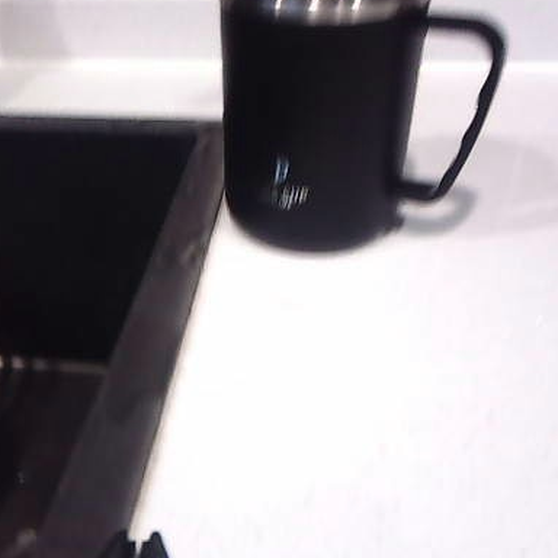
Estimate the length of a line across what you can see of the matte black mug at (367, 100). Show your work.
Physical size ≈ 10.5 cm
Edge pixels: (223, 104), (492, 98)
Apparent size = √((492 - 223)² + (104 - 98)²) = 269 px
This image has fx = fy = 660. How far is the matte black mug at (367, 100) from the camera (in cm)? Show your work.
Depth = focal length · physical size / apparent size = 660 · 10.5 / 269 = 25.8 cm
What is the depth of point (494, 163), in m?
0.365
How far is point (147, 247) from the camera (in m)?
0.458
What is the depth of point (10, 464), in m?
0.464
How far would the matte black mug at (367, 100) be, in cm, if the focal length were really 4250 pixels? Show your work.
Depth = focal length · physical size / apparent size = 4250 · 10.5 / 269 = 165.9 cm
